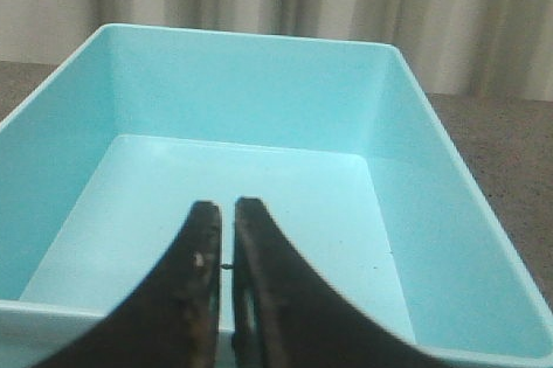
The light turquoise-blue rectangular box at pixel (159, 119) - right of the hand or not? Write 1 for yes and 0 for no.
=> 0
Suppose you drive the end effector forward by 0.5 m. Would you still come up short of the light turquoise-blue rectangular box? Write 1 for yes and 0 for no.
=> 0
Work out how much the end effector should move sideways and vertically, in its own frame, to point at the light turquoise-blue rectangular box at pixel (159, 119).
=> 0.052 m to the left; 0.111 m down
